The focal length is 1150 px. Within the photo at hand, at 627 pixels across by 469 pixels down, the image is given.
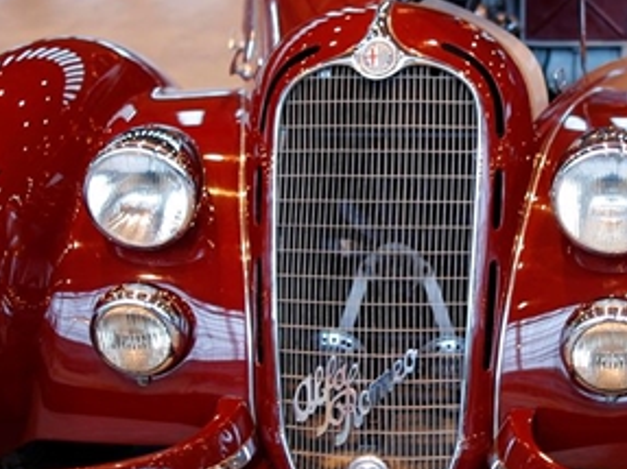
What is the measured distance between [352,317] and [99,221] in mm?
515

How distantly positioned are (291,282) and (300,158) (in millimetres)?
226

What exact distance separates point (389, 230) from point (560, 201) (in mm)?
311

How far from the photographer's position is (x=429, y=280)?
2067 mm

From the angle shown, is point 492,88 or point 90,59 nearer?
point 492,88

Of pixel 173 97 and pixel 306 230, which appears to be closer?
pixel 306 230

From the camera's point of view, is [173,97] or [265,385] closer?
[265,385]

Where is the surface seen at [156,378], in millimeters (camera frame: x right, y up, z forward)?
(-281, -260, 2180)

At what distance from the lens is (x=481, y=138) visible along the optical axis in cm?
205

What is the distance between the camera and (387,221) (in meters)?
2.07

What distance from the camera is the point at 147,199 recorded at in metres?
2.19

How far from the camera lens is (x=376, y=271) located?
6.82ft

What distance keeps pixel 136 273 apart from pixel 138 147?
0.78 ft

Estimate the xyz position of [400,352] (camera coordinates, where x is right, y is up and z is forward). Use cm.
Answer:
(16, -21, 207)

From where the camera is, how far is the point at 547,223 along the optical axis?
2097mm

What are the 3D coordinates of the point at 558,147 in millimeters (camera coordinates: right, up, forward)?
(476, 169, 2196)

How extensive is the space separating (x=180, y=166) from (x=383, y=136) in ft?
1.29

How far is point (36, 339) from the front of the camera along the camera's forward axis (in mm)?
2286

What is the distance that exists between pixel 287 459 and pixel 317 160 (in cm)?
54

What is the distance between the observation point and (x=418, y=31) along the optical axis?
6.87 feet

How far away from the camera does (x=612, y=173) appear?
1968 mm
